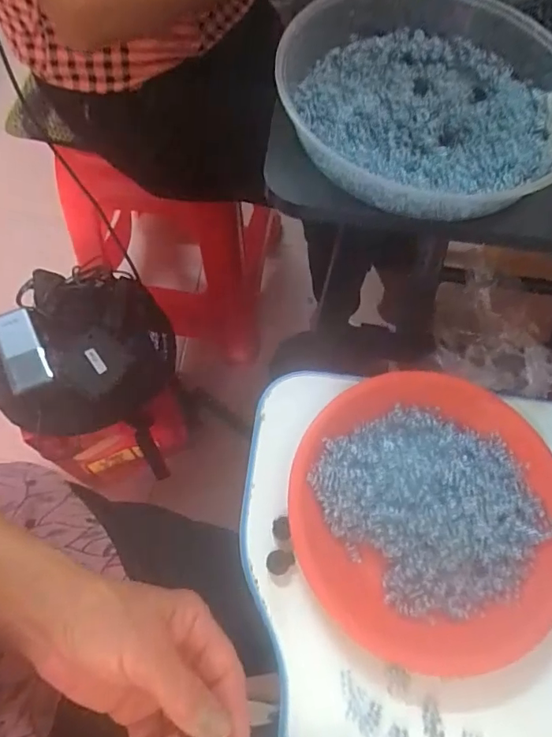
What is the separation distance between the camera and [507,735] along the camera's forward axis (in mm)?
321

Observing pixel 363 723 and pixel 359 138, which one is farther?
pixel 359 138

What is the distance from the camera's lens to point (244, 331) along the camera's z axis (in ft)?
3.429

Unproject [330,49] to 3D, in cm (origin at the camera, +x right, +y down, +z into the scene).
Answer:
(4.6, -26.7, 41.6)

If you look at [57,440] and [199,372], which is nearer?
[57,440]

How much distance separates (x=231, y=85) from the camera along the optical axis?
1.894 feet

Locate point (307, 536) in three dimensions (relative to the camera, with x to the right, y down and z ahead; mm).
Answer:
(23, 119, 365)

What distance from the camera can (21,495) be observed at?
0.421 m

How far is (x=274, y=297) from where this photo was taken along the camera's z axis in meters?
1.282

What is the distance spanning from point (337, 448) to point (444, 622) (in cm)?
13.2

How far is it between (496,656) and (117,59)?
0.654 m

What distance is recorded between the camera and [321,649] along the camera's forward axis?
0.339m

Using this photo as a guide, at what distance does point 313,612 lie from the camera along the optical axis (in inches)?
13.66

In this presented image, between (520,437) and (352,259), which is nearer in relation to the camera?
(520,437)

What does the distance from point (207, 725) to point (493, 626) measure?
187mm

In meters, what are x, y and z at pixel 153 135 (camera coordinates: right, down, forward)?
(-0.152, -0.291, 0.629)

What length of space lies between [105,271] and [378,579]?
0.596 m

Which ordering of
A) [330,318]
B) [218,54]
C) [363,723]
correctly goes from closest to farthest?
[363,723] < [218,54] < [330,318]

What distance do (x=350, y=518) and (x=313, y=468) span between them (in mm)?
42

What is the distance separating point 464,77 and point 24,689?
0.571 meters

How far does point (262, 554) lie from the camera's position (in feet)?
1.181

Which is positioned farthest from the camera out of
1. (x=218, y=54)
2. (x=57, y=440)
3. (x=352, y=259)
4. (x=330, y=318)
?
(x=330, y=318)

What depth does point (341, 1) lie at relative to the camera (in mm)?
405
